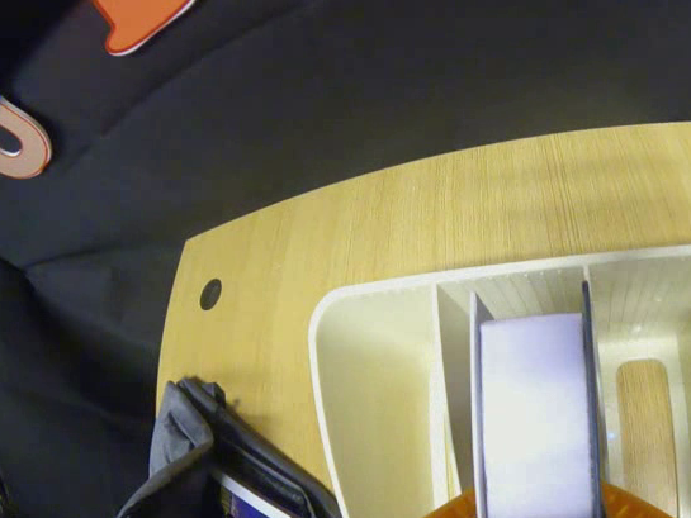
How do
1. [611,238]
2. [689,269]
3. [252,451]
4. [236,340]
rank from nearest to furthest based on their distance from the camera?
[689,269] → [611,238] → [252,451] → [236,340]

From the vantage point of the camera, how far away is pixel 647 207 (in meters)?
0.339

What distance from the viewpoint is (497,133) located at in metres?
0.458

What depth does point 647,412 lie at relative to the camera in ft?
0.810

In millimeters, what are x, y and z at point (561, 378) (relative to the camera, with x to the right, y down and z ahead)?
(66, 42, 110)

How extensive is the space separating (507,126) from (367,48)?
209 millimetres

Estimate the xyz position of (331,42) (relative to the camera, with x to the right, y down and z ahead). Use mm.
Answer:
(-40, -223, 333)

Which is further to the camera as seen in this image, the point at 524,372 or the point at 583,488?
the point at 524,372

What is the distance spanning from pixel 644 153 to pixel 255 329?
1.813 ft

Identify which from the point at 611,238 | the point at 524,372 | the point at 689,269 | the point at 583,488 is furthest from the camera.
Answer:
the point at 611,238

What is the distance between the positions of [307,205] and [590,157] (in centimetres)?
39.2

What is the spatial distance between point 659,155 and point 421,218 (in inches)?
11.65

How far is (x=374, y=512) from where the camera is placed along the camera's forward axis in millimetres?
238

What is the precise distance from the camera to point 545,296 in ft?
0.692

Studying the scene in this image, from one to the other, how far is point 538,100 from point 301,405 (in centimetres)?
46.8

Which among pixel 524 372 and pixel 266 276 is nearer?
pixel 524 372

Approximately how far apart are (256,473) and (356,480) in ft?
0.818

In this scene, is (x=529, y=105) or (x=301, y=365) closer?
(x=529, y=105)

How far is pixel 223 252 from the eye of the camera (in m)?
0.687

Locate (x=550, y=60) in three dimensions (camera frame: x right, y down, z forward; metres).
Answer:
(0.165, -0.227, 0.320)

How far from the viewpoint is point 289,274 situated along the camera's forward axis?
56.2cm

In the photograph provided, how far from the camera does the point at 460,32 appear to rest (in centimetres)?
30.7

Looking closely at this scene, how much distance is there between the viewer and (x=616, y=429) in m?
0.256
